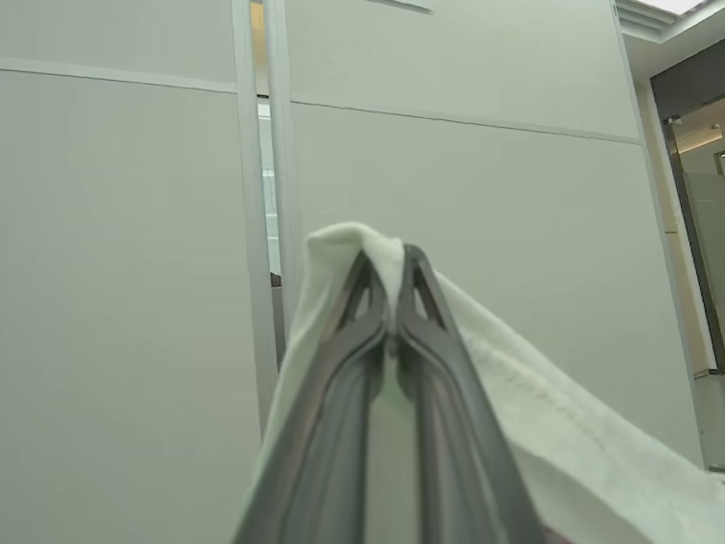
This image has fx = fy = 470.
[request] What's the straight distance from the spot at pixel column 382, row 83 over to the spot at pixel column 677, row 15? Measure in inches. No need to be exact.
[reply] Close to 141 inches.
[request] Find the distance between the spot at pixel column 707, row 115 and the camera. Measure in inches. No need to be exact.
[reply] The camera is 146 inches from the spot at pixel column 707, row 115.
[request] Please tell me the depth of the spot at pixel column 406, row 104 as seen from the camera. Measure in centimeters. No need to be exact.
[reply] It's 85 centimeters away.
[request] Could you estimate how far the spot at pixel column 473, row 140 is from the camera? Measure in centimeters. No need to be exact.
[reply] Its depth is about 91 centimeters.
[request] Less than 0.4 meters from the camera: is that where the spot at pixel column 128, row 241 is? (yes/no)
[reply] No
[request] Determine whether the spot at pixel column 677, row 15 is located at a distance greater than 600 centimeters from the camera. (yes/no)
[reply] No
